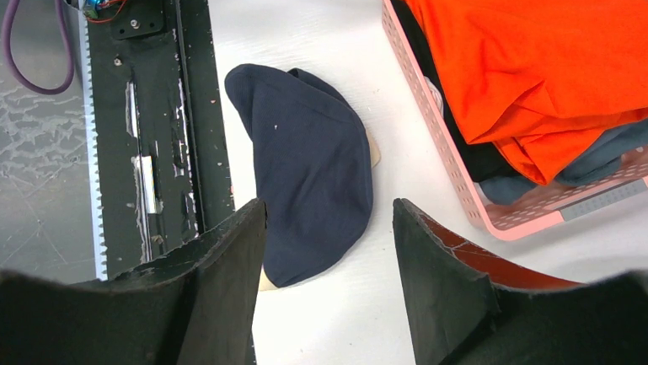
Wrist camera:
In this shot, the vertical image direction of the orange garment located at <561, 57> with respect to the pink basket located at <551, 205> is up.
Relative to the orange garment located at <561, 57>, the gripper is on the left.
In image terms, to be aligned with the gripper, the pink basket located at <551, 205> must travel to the left.
